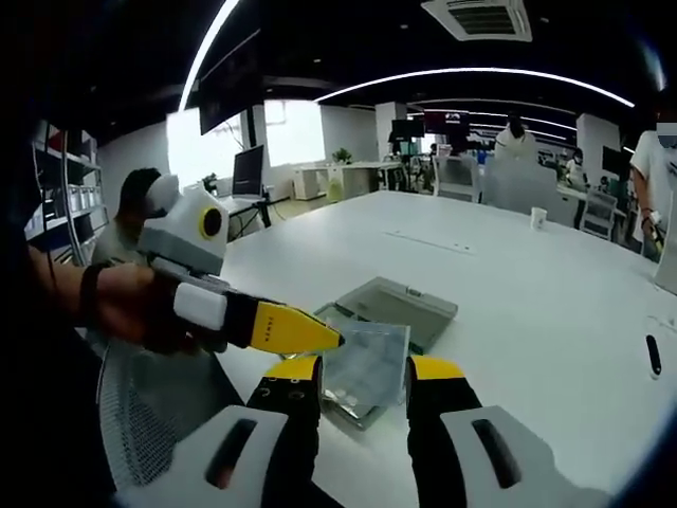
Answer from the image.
camera-to-point (322, 210) distance (centimeters): 105.4
straight-line distance point (399, 139) to point (318, 216) (centimeters): 365.0
nearest pick (point (351, 124), point (318, 216)): point (318, 216)
point (483, 100) z-depth (centimeters): 377.5
